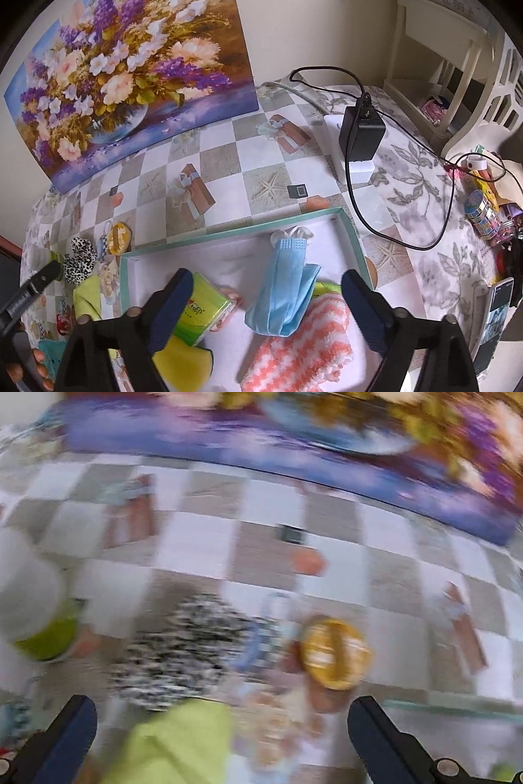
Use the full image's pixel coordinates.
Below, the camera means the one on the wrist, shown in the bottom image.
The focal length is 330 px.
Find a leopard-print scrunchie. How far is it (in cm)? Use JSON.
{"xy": [179, 653], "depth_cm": 21.2}
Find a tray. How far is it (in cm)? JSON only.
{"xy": [477, 717], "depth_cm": 20.1}
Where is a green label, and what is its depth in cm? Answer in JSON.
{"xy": [50, 637], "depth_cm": 19.6}
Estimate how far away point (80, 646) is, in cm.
24.1
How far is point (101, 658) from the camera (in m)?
0.238
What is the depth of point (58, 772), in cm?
7.6
